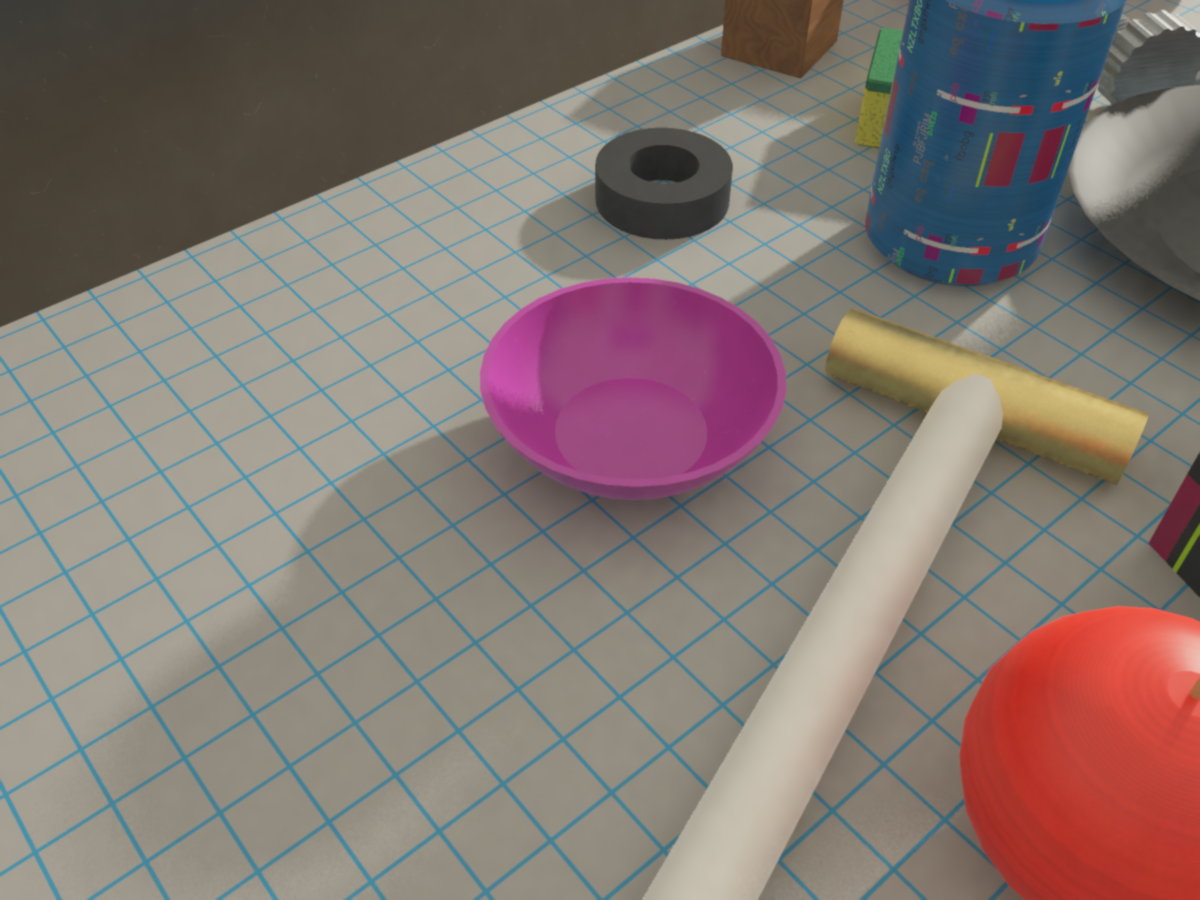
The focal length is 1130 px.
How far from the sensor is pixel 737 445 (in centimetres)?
39.3

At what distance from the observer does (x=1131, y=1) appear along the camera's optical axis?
663 mm

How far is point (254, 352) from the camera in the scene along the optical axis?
0.45 m

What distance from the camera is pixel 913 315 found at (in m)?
0.47

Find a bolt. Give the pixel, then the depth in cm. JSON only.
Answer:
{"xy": [1150, 56], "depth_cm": 54.8}

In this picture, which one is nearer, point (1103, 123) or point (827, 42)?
point (1103, 123)

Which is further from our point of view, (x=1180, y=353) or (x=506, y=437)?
(x=1180, y=353)

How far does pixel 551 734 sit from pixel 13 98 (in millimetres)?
422

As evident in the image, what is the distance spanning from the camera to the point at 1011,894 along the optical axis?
0.30 metres

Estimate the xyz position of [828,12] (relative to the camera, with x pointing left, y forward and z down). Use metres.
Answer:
(-0.120, 0.596, -0.231)

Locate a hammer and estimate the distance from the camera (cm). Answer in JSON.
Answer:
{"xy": [878, 581], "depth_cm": 34.1}

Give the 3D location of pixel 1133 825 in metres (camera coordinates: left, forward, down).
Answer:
(-0.116, 0.246, 0.082)

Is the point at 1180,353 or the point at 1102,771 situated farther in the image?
the point at 1180,353

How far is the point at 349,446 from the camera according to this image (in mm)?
415

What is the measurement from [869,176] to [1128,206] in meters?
0.11

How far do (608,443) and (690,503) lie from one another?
0.04 metres

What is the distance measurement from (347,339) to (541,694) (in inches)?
7.24

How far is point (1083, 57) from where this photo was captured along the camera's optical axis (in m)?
0.40

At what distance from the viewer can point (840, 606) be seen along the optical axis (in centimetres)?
33.5
